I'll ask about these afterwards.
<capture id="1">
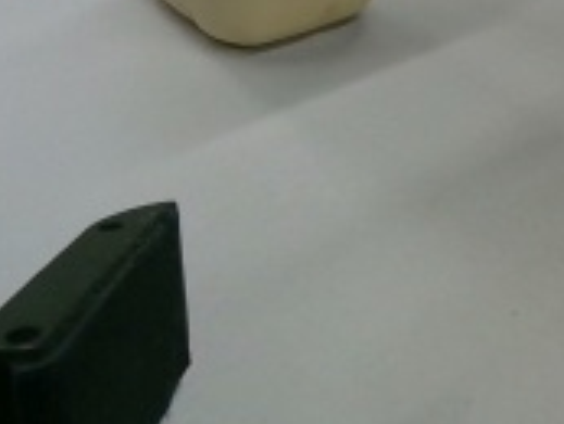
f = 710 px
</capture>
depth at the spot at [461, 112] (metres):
0.266
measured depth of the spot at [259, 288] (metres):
0.200
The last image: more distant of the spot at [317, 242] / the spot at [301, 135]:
spot at [301, 135]
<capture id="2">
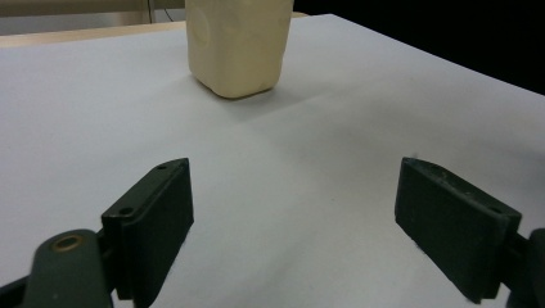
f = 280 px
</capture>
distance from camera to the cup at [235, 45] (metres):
0.244
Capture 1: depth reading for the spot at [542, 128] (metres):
0.261
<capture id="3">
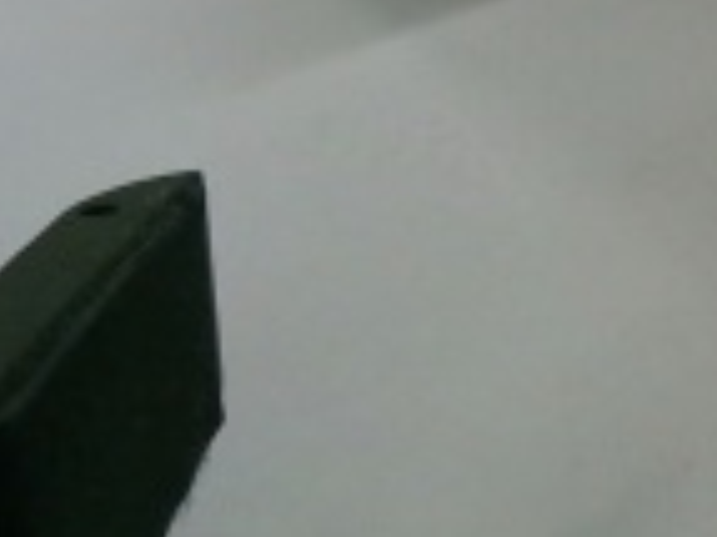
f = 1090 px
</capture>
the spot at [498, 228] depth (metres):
0.216
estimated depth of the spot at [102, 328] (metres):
0.080
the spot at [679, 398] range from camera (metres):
0.189
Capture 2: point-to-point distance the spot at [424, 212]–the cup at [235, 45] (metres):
0.211
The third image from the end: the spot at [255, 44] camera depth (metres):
0.277
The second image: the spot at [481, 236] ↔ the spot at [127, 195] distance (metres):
0.088
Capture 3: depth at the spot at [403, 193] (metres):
0.221
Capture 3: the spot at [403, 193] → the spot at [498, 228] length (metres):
0.021
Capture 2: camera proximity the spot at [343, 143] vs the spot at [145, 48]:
spot at [343, 143]
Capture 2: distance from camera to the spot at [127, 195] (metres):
0.071
